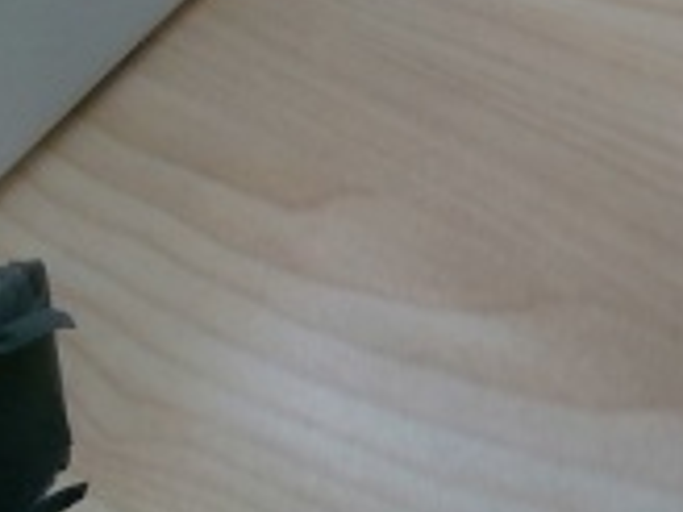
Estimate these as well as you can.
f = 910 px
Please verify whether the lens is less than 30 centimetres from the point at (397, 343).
yep
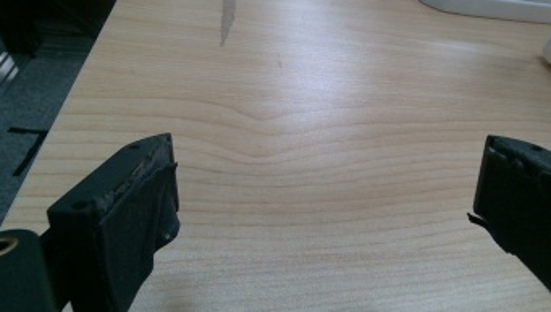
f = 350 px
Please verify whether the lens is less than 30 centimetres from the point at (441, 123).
yep
